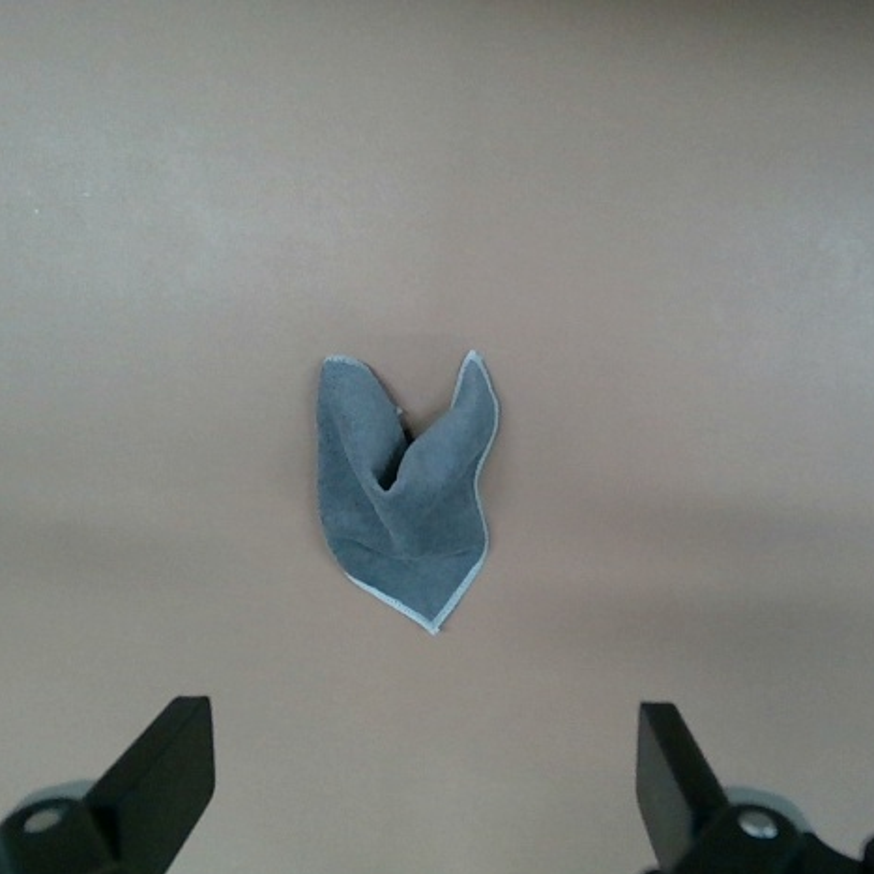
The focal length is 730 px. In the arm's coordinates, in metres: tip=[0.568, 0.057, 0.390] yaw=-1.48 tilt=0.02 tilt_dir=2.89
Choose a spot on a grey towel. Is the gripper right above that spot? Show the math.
Grey towel: pixel (397, 496)
Spot straight below the gripper: (463, 467)
Offset right in the image: about -0.042 m
Offset up in the image: about -0.010 m
Image right, in the arm's axes = (cos(yaw), sin(yaw)) = (cos(-1.48), sin(-1.48)) = (0.091, -0.996)
Image up, in the arm's axes = (-sin(yaw), cos(yaw)) = (0.996, 0.091)
Move = offset right * image right + offset up * image up = -0.042 * (0.091, -0.996) + (-0.010) * (0.996, 0.091) = (-0.014, 0.041) m
Goal = tip + move = (0.568, 0.057) + (-0.014, 0.041) = (0.554, 0.098) m
Distance to move = sqrt((-0.014)^2 + 0.041^2) = 0.043 m
Lined up (within 0.02 m)? 0.043 >= 0.02, so no
